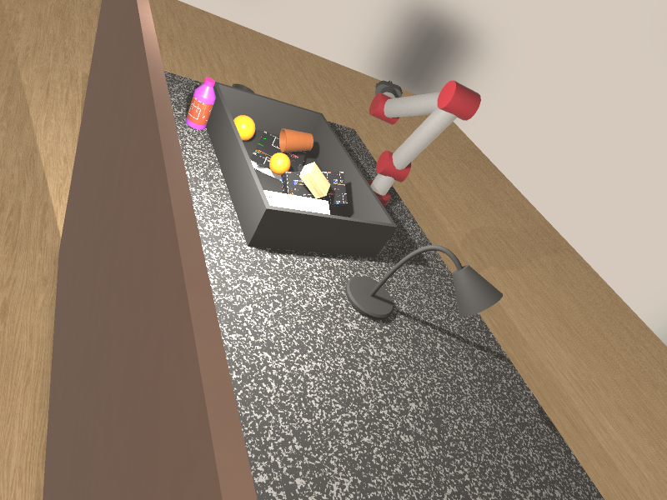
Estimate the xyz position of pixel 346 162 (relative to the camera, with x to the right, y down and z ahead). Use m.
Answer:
(0.041, -0.278, 1.454)

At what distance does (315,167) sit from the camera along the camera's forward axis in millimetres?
1236

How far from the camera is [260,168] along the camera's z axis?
1361 millimetres

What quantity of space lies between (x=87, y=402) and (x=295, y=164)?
0.928 meters

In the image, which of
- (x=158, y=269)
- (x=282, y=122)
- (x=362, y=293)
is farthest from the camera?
(x=282, y=122)

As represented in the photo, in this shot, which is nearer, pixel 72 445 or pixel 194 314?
pixel 194 314

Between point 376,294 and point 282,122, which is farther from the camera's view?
point 282,122

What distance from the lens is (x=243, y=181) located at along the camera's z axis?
1141 mm

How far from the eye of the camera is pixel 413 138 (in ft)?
4.557

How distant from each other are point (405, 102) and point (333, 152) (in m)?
0.279

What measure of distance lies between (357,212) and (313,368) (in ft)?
1.973

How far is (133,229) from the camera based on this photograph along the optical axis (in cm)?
55.6

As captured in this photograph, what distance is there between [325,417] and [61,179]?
6.770 ft

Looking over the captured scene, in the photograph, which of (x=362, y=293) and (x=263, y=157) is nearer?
(x=362, y=293)

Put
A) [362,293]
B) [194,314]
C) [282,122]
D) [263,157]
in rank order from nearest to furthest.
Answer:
1. [194,314]
2. [362,293]
3. [263,157]
4. [282,122]

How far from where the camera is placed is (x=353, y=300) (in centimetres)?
110.4

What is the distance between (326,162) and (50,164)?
5.263 ft

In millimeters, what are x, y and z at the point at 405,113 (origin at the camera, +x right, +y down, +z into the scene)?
(230, -435, 1456)

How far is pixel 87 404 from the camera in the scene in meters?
0.734

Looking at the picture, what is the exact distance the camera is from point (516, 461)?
3.235 ft

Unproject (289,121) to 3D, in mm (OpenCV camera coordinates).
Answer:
(-152, -446, 1580)

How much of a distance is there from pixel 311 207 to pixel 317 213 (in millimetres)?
99

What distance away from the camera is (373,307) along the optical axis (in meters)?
1.116
